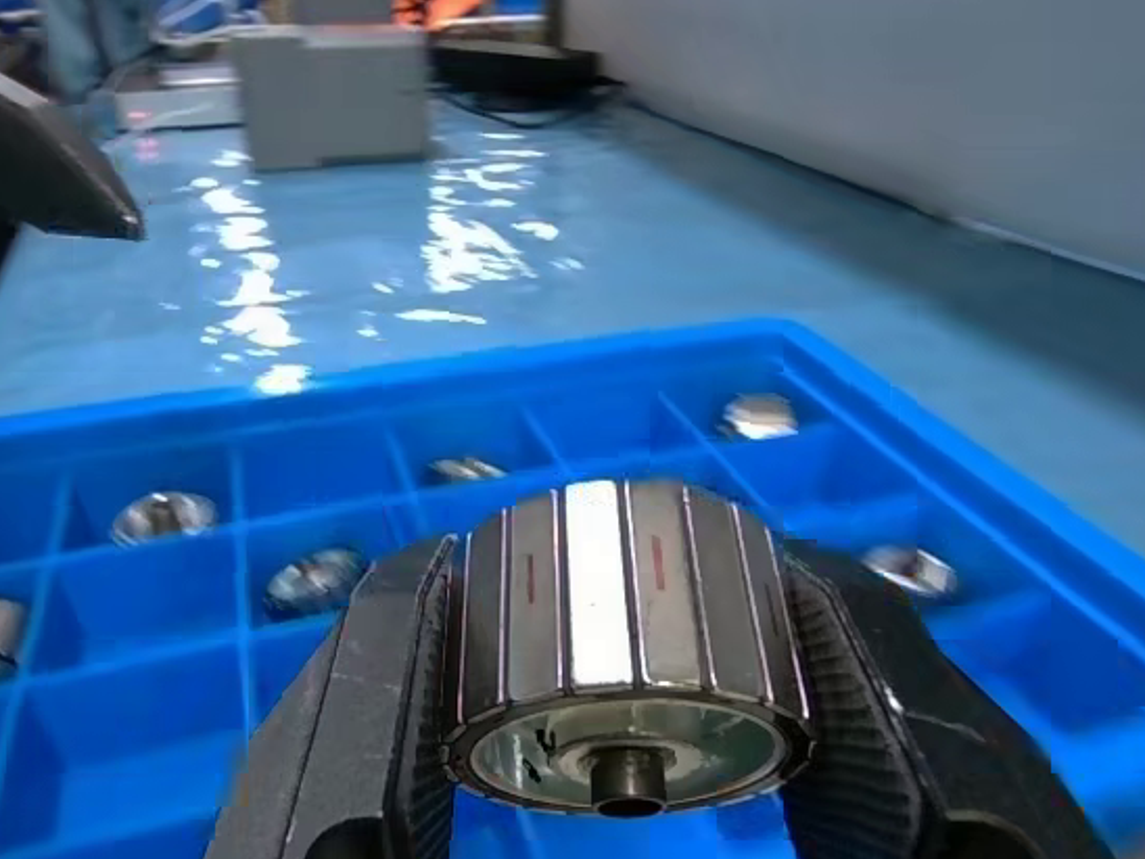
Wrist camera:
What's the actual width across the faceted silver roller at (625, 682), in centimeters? The faceted silver roller at (625, 682): about 3.3 centimeters.
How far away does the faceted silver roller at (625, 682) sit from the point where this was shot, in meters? The camera is 0.069 meters from the faceted silver roller at (625, 682).
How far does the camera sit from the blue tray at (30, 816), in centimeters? About 18.5 centimeters from the camera.
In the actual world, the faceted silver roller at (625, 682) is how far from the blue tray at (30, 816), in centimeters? Roughly 17.6 centimeters.
